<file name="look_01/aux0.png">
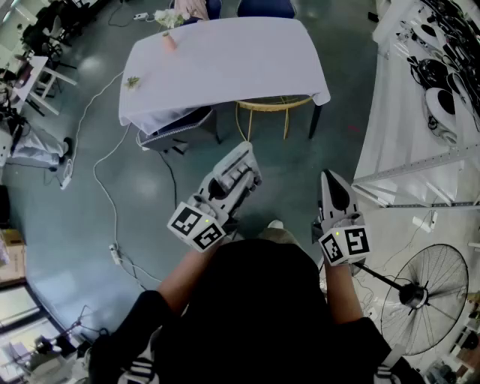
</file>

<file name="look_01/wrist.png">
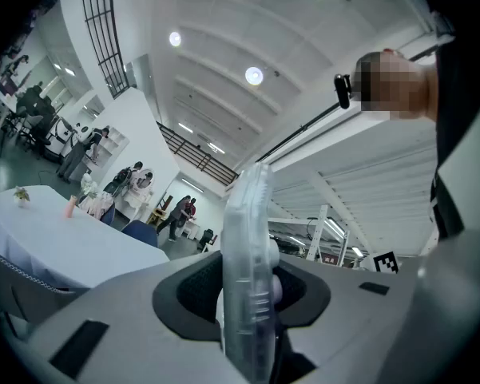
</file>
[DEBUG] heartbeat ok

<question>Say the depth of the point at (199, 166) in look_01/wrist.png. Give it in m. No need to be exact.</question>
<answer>That's 5.1 m.</answer>
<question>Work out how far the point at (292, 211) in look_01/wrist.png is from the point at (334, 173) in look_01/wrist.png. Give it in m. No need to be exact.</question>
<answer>I get 2.4 m.</answer>
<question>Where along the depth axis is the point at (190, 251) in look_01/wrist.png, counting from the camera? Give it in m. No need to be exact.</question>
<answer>Approximately 3.5 m.</answer>
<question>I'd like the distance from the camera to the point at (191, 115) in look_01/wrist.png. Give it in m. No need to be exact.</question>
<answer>6.5 m, roughly.</answer>
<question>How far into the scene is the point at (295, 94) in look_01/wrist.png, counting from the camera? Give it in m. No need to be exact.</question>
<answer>It's about 3.6 m away.</answer>
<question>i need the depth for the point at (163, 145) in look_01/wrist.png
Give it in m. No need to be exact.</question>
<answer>About 3.1 m.</answer>
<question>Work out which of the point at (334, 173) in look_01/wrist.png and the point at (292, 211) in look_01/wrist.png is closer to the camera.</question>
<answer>Going with the point at (334, 173) in look_01/wrist.png.</answer>
